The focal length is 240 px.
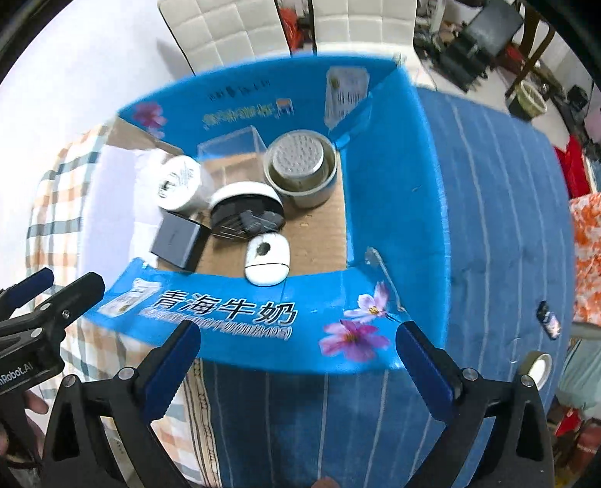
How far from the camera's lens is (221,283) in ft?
0.736

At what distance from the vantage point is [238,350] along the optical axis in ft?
0.467

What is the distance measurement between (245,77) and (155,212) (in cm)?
19.1

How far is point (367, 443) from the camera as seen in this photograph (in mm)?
198

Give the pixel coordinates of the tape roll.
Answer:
(540, 367)

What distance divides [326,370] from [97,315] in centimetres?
20.9

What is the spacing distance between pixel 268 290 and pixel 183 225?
0.114m

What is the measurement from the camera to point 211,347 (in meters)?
0.144

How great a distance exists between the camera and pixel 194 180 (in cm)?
22.4

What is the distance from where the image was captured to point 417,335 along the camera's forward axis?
89 millimetres

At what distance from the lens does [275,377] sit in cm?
22.5

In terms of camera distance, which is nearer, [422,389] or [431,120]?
[422,389]

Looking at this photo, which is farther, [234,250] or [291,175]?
[234,250]

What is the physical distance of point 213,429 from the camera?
0.725 ft

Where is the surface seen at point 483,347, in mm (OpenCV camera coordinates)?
(221, 120, 200)

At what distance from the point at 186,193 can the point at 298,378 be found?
0.750ft

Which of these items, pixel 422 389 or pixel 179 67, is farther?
pixel 179 67

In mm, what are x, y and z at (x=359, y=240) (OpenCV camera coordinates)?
(58, -3, 228)
